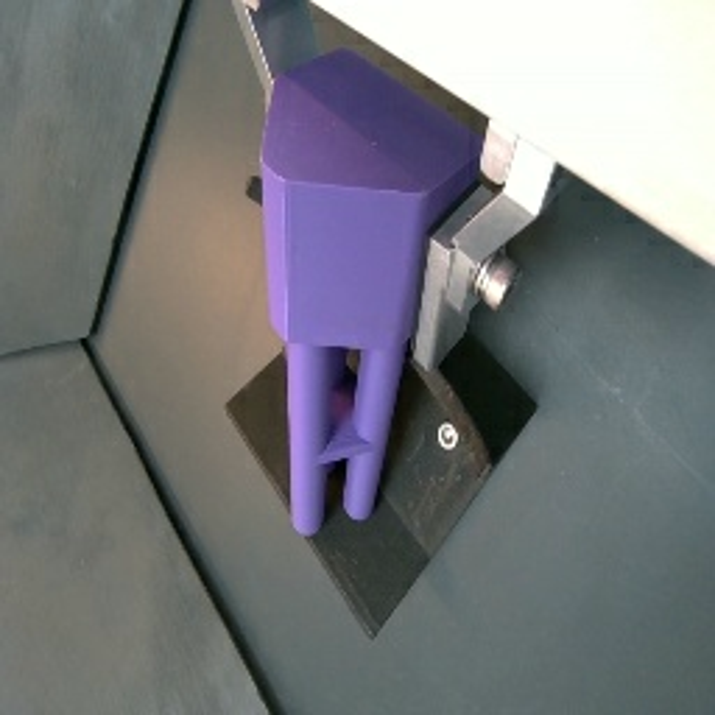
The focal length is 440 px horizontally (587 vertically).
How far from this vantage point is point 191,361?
31.3 centimetres

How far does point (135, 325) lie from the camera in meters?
0.346

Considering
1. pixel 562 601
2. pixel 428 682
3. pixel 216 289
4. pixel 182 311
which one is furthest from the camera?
pixel 182 311

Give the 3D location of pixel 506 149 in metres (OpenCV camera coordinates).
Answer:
(0.035, -0.035, 0.097)

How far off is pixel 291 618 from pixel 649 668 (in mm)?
192

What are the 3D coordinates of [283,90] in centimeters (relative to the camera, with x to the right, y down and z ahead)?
(-1.7, -5.2, 11.2)

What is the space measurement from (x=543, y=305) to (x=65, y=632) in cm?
34.3

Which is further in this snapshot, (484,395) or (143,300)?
(143,300)

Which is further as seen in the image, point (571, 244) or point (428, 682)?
point (428, 682)

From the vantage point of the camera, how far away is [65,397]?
366 mm

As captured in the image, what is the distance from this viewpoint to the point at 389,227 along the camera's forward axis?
0.102 m

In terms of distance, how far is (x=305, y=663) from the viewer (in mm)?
276

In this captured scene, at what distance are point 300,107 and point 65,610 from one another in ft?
1.072

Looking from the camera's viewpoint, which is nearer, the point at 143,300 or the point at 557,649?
the point at 557,649

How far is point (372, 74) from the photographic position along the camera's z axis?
123mm

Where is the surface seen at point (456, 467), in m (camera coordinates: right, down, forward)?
(0.051, 0.039, 0.205)

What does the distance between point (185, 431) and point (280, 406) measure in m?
0.116

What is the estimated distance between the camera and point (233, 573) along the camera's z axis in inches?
12.05

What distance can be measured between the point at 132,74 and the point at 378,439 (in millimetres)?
262

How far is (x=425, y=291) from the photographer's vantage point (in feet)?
0.384

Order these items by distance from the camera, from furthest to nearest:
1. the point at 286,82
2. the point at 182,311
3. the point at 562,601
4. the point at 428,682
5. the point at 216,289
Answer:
1. the point at 182,311
2. the point at 216,289
3. the point at 428,682
4. the point at 562,601
5. the point at 286,82

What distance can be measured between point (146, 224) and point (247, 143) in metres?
0.111

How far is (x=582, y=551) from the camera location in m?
0.184
